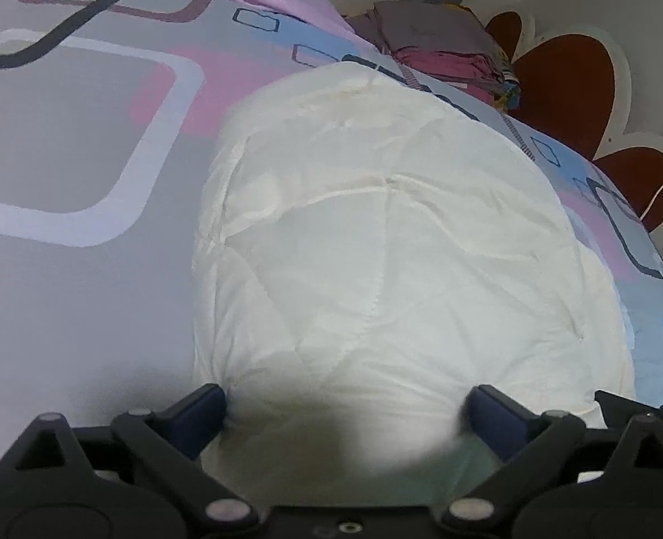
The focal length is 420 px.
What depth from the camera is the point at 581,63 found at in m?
1.212

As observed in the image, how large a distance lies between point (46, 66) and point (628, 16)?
1.787 m

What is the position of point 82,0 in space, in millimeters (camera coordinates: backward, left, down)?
(-351, 304, -328)

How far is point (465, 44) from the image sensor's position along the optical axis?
4.299 ft

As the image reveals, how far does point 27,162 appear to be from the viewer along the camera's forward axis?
204mm

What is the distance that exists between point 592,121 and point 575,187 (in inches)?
30.70

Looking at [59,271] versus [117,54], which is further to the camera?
[117,54]

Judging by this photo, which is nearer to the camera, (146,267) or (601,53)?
(146,267)

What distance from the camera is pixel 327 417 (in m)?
0.132

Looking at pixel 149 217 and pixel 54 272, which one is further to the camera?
pixel 149 217

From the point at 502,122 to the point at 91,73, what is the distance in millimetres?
650

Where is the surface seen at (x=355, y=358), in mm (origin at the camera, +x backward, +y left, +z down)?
(-138, -8, 30)

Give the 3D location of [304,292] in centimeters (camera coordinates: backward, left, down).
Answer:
(-15.0, 1.0, 0.8)

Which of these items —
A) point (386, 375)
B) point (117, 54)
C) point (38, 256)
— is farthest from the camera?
point (117, 54)

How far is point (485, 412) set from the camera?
0.406 ft

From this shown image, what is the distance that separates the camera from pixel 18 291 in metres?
0.160

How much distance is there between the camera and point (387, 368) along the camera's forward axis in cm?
13.7

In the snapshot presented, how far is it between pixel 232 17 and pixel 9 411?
515 millimetres

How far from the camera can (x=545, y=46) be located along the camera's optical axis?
4.461 feet

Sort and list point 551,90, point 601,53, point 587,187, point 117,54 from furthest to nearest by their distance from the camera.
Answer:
point 551,90 > point 601,53 > point 587,187 > point 117,54

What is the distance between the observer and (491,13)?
5.512ft

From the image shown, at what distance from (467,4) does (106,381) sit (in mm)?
2160

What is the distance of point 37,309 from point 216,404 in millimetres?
111
